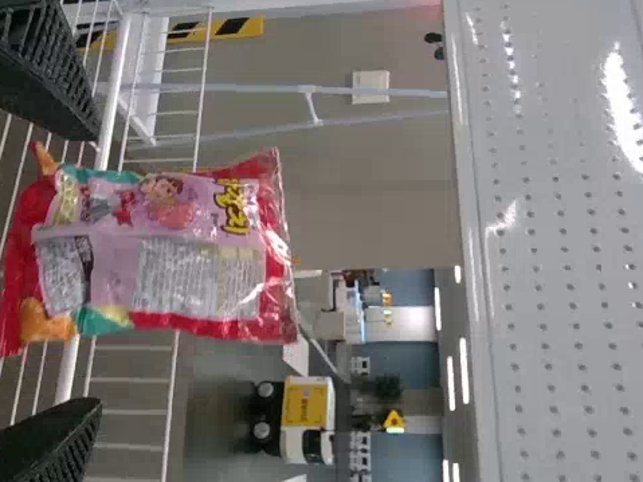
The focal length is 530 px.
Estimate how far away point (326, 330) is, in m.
7.939
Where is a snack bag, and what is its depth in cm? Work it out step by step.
Position in the image: (129, 250)
Opposite edges: (7, 258), (287, 245)
Size in the image = √((287 − 7)² + (258 − 245)²) = 280 px
Actual size ≈ 21.4 cm
Depth = focal length × actual size / size in the image = 530 × 21.4 / 280 = 40.5 cm
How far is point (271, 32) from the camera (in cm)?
184.0
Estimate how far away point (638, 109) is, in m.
0.469
